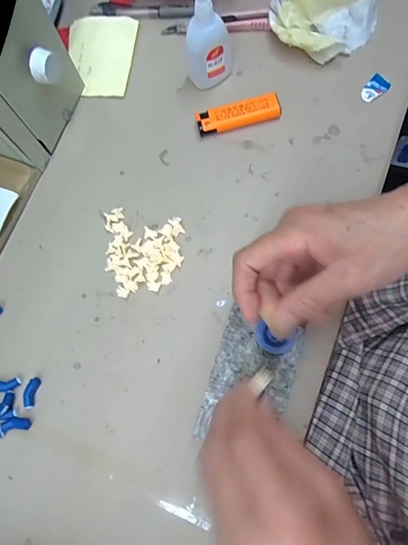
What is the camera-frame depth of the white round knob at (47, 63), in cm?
31.3
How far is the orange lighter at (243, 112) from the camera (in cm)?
36.4
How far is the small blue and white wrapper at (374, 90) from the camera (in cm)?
36.9
